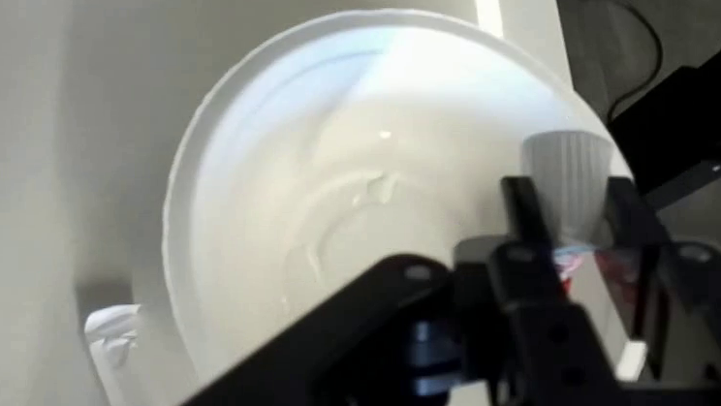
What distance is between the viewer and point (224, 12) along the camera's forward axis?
0.28m

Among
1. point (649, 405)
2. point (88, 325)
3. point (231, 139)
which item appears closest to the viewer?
point (649, 405)

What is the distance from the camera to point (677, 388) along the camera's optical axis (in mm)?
94

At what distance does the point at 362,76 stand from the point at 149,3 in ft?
0.30

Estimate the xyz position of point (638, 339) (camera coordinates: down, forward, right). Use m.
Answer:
(0.028, 0.140, 0.056)

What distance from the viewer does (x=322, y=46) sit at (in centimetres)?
22.7

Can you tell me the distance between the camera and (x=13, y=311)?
0.752 feet

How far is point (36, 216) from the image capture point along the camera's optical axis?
24.0cm

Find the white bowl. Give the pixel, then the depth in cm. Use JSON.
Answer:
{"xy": [332, 137], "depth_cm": 26.2}

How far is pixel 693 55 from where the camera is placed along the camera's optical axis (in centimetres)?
163.9

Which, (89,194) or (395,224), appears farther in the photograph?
(395,224)

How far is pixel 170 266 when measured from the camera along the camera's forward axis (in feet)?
0.64

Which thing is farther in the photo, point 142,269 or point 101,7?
point 101,7

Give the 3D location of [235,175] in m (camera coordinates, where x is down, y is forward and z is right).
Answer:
(-0.008, 0.215, -0.036)

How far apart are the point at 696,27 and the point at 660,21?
10.8 cm

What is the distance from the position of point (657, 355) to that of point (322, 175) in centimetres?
15.8

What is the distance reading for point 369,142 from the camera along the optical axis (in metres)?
0.27

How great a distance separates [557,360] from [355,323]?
0.102 ft
